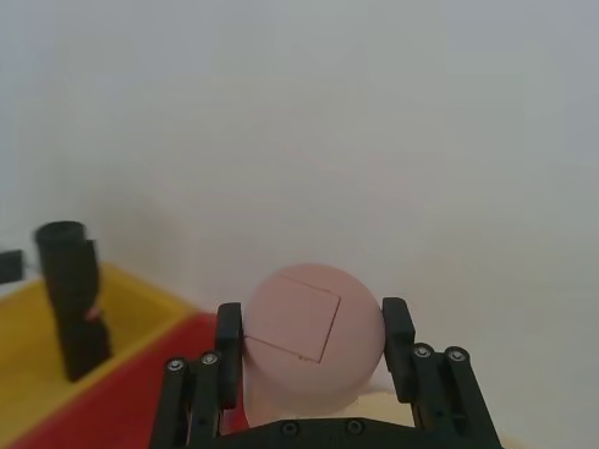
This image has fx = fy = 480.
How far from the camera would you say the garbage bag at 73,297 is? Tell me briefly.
Estimated at 43.4 centimeters.
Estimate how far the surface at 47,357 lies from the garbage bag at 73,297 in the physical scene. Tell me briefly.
About 12.7 centimeters, straight-line.
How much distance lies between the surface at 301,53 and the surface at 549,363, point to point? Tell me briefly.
Around 27.0 centimeters.
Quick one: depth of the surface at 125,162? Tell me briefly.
Maybe 48.3 centimeters.
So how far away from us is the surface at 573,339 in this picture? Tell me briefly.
Close to 31.0 centimeters.
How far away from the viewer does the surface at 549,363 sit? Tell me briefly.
Its depth is about 32.4 centimeters.
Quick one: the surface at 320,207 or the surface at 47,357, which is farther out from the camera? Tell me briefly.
The surface at 47,357 is deeper.
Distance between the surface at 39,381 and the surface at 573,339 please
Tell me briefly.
Roughly 47.7 centimeters in a straight line.
